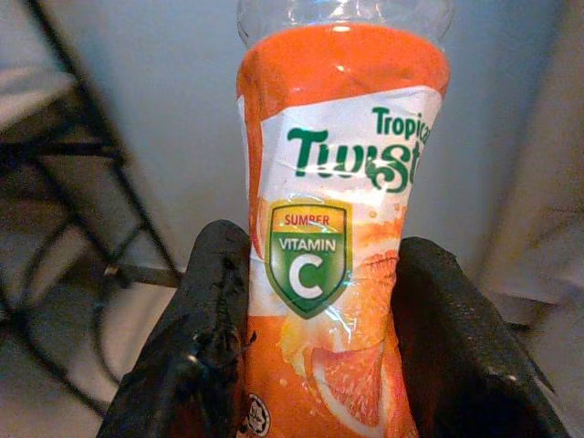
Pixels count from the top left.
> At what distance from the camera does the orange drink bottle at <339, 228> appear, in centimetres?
Around 6.9cm.
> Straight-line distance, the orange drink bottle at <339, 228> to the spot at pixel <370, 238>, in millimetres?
Around 6mm, point to point.
